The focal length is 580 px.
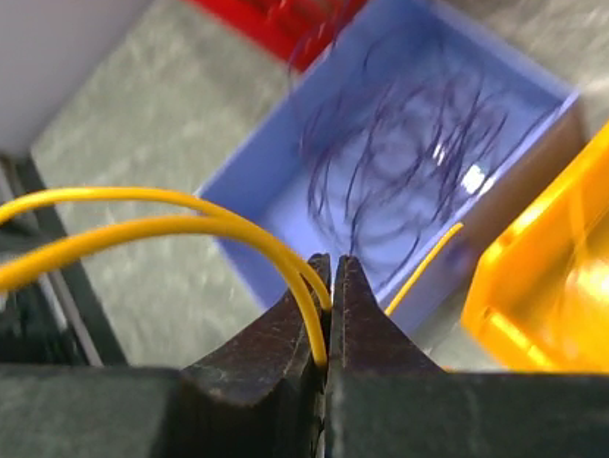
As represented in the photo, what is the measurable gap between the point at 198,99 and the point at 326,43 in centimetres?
18.8

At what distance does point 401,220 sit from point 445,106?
0.304 ft

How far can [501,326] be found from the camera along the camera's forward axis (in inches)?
12.71

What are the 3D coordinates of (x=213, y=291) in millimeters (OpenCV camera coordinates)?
(-76, 52, 500)

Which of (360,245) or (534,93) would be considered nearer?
(534,93)

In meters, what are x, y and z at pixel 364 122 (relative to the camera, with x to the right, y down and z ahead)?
(0.048, -0.085, 0.456)

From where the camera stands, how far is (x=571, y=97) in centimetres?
30.4

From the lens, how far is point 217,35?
587mm

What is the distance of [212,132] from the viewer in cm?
55.3

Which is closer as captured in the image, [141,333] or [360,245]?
[360,245]

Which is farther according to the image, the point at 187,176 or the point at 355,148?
the point at 187,176

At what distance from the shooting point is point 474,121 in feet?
1.33

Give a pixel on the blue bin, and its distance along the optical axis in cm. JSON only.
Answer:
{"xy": [504, 201], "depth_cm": 33.6}

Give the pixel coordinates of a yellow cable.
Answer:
[300, 264]

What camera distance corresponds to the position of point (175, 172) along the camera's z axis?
1.850 feet

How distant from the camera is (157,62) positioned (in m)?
0.62

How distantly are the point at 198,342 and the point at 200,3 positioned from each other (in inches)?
10.74

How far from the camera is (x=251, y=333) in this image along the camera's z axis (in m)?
0.10

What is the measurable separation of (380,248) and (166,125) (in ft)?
0.93
